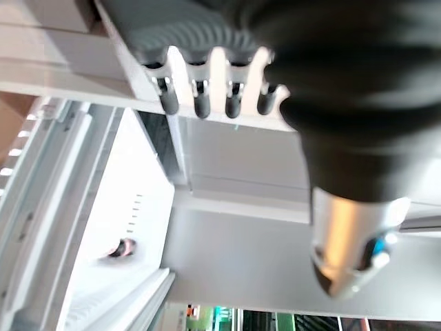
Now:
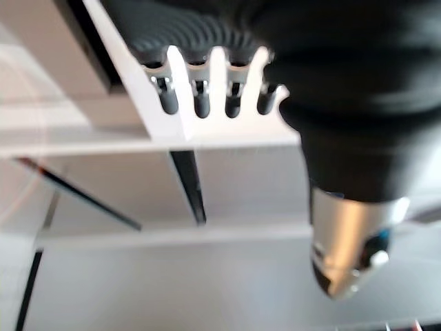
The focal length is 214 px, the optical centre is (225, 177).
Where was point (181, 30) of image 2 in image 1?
on the gripper
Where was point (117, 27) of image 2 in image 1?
on the gripper
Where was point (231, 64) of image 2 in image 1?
on the gripper
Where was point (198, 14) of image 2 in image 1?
on the gripper
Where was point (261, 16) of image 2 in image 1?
on the gripper
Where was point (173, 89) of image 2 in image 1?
on the gripper
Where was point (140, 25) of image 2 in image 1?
on the gripper
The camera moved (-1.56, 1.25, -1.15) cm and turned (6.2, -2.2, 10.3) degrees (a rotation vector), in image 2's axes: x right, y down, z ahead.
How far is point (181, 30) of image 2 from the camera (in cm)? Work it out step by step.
In image 1: it moves with the camera, so can't triangulate
Depth by eye ≈ 7.3 cm
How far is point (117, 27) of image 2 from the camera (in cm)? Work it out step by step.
In image 1: it moves with the camera, so can't triangulate
Depth by eye ≈ 7.7 cm
